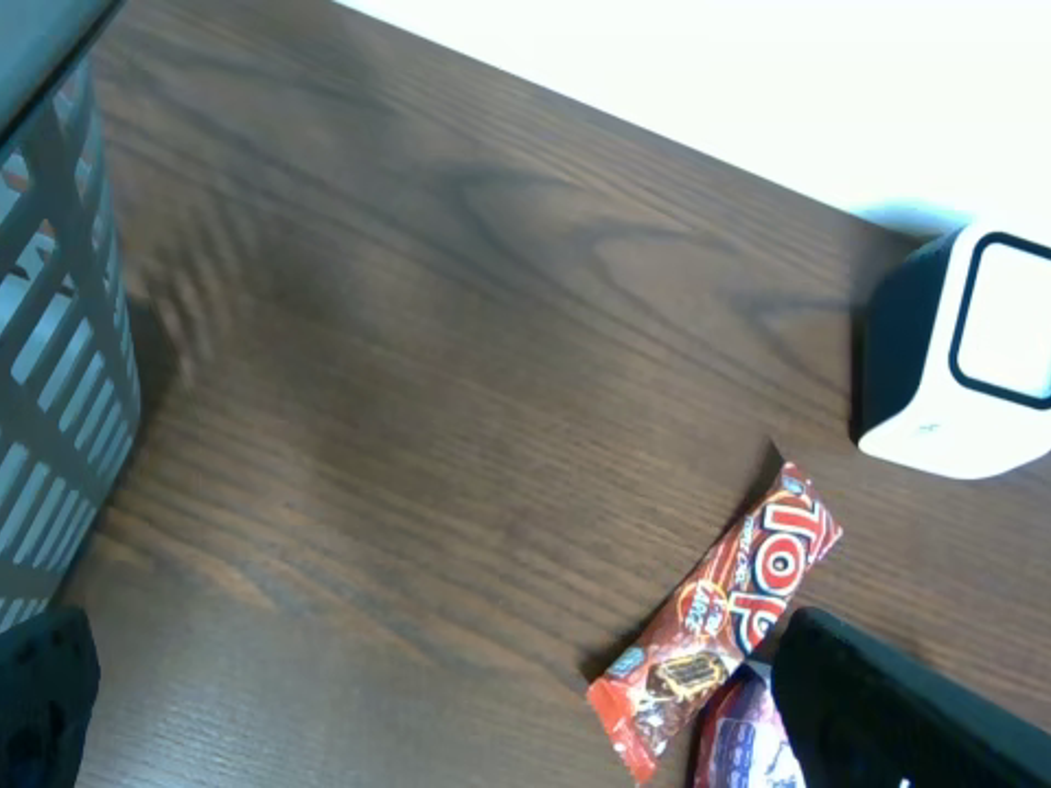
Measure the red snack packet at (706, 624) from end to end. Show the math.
True size ≈ 16.2 cm
Opposite edges: (612, 741), (813, 493)
Apparent size = √((813 − 612)² + (741 − 493)²) = 319 px
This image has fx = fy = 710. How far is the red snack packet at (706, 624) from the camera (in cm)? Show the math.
Depth = focal length × true size / apparent size = 710 × 16.2 / 319 = 36.1 cm
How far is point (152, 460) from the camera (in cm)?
33.4
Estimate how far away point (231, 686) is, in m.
0.309
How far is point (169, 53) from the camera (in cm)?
40.6
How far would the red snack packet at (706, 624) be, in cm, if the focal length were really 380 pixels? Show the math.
Depth = focal length × true size / apparent size = 380 × 16.2 / 319 = 19.3 cm
